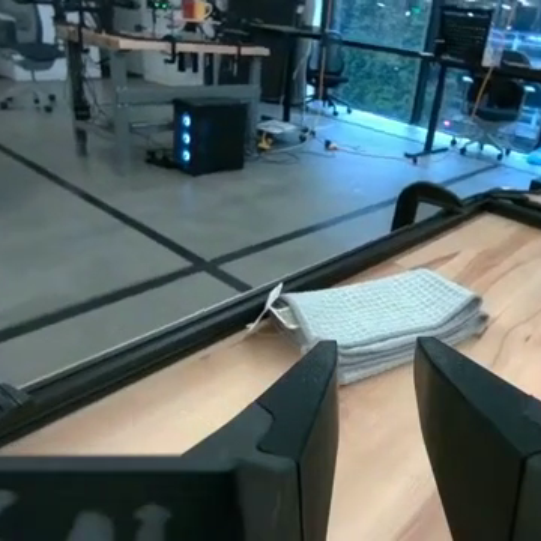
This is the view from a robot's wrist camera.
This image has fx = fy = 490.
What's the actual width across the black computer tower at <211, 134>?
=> 51.7 cm.
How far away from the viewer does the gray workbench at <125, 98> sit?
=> 317.0 cm.
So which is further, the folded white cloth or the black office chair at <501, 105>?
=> The black office chair.
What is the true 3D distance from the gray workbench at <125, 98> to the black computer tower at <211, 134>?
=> 59.1 cm.
